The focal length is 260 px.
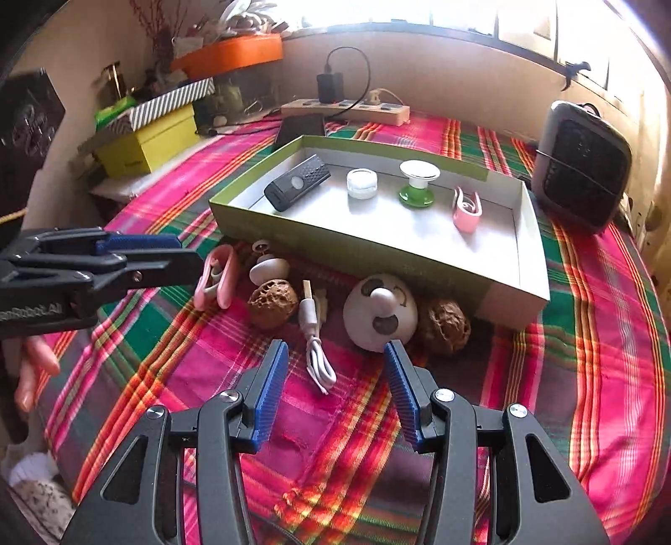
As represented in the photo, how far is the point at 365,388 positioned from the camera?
0.400 ft

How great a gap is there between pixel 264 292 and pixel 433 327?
9.1cm

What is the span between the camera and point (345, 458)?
9.9 cm

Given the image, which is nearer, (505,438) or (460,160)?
(505,438)

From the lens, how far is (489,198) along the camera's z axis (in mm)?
213

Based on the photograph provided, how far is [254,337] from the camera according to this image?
0.474ft

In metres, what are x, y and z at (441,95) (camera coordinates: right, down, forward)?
(0.234, -0.404, 0.415)

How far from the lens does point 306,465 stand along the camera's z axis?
0.322 ft

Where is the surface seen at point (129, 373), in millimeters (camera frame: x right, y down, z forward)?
(-141, 63, 128)

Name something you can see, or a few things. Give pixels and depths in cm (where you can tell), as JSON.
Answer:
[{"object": "white USB cable", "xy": [315, 348]}, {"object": "brown walnut", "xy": [268, 303], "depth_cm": 13.3}, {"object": "white dome-shaped gadget", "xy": [379, 312], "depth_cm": 12.8}]

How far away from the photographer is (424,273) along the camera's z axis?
0.135 meters

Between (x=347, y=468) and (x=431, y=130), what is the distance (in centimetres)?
46.3

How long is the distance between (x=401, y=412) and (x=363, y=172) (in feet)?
0.661

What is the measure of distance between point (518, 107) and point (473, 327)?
0.537m

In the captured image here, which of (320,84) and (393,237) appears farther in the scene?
(320,84)

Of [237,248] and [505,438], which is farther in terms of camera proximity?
[237,248]

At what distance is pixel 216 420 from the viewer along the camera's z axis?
63 millimetres

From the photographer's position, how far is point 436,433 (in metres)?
0.063
